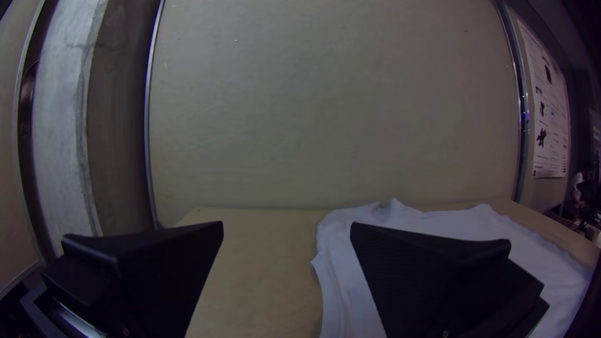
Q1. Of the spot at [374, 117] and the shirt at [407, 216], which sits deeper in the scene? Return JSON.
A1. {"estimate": "spot at [374, 117]"}

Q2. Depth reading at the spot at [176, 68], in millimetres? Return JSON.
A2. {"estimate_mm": 498}

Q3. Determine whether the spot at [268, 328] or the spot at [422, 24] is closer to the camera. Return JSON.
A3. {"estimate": "spot at [268, 328]"}

